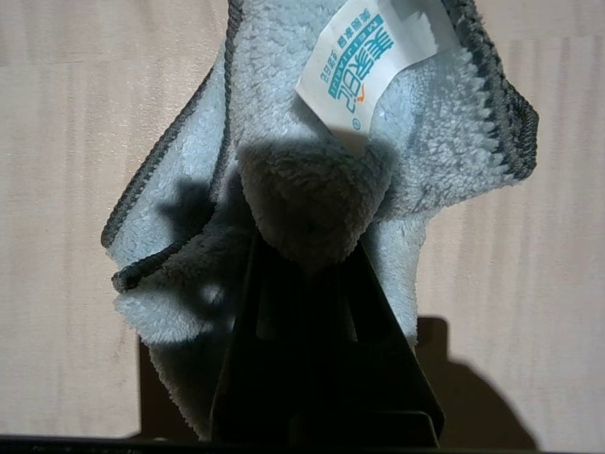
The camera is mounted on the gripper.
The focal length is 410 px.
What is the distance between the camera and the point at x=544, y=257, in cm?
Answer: 16.7
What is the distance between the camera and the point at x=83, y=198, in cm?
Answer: 14.4
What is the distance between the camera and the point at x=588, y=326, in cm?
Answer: 17.1
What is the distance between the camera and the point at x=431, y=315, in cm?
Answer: 16.3
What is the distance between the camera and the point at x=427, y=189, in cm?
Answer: 11.9
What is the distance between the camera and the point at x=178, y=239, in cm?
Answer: 11.7
